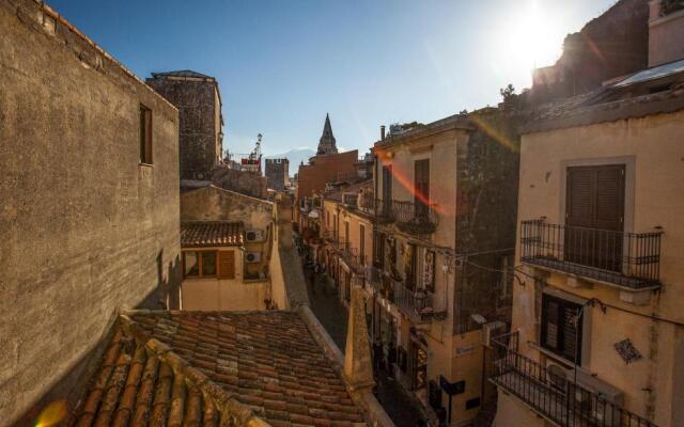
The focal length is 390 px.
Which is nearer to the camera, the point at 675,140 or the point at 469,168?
the point at 675,140

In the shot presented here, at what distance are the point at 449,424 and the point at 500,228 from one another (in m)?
7.64

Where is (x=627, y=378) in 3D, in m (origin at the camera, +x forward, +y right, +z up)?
(8.68, 6.30, -3.64)

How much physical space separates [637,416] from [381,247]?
13548 mm

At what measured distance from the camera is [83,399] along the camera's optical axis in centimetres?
489

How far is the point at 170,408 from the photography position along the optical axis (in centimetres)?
470

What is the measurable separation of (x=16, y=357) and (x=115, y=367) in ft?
5.87

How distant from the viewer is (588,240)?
9.45m

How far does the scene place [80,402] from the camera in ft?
15.9

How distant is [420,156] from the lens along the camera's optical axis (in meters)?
16.3

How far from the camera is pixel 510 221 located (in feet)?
51.3

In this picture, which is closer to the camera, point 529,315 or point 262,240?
point 529,315

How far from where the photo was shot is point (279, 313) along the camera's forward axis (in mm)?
9438

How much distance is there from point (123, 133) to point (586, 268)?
9.99 m

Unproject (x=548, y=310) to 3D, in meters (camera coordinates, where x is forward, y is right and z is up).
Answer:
(10.63, 5.58, -2.61)

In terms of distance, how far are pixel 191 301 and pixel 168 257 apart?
7.12 meters

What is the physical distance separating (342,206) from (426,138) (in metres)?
12.8

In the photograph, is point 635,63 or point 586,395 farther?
point 635,63

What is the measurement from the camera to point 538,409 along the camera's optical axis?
390 inches

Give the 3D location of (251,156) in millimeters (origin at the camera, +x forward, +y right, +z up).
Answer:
(38531, -8832, 5592)

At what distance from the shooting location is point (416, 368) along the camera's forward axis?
56.3 ft

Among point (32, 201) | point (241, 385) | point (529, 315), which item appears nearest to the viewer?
point (32, 201)

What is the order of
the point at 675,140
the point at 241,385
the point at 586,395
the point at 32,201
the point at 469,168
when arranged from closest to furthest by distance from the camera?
the point at 32,201 → the point at 241,385 → the point at 675,140 → the point at 586,395 → the point at 469,168
